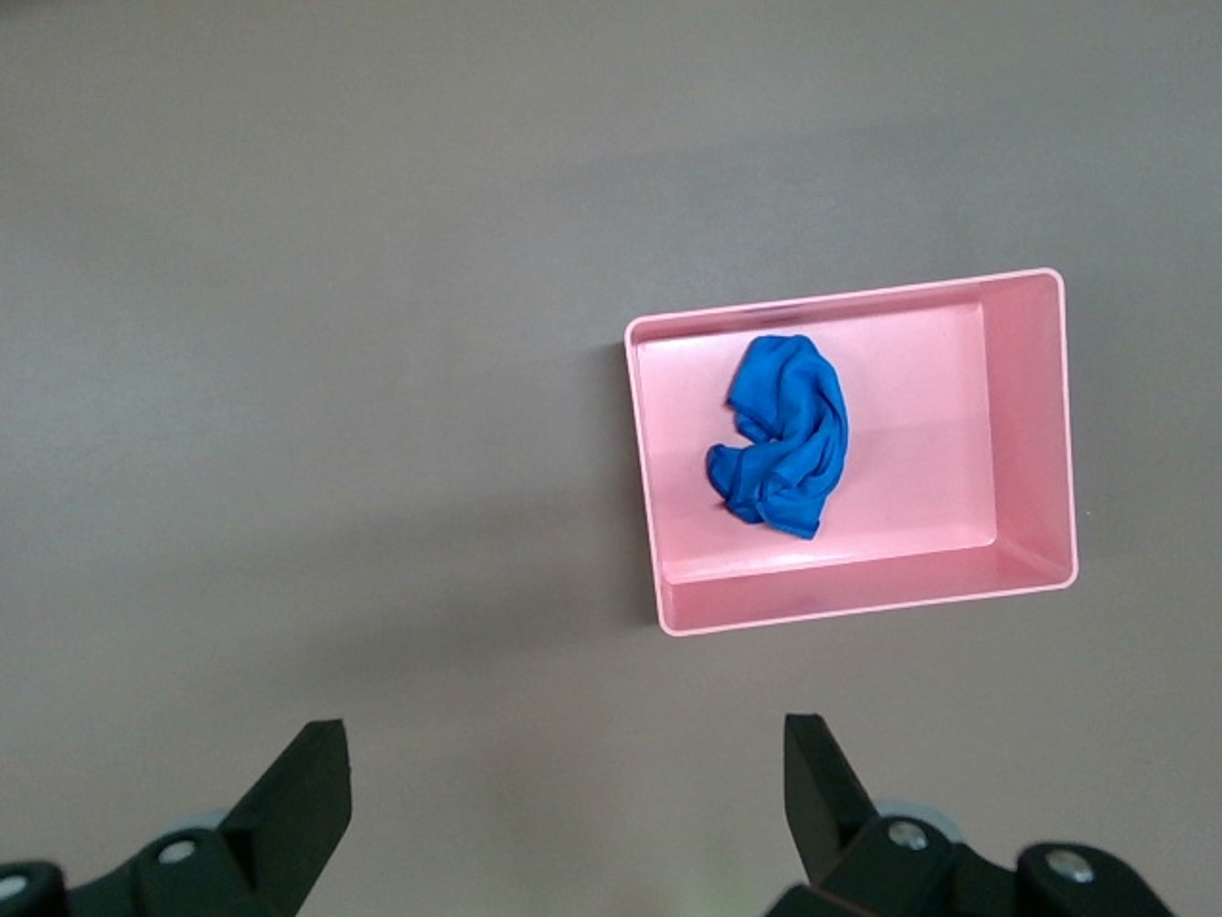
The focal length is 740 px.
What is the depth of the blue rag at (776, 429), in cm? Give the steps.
Physical size ≈ 9.5 cm
Edge pixels: (735, 415), (845, 454)
Size in the image = sqrt((845 - 735)^2 + (454 - 415)^2) = 117 px
Depth = focal length * physical size / size in the image = 740 * 9.5 / 117 = 60.1 cm
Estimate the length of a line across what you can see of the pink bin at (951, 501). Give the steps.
Physical size ≈ 33.3 cm
Edge pixels: (643, 478), (1068, 427)
Size in the image = sqrt((1068 - 643)^2 + (478 - 427)^2) = 428 px
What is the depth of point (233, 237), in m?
0.614
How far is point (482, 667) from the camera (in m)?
0.662
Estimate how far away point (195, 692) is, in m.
0.664
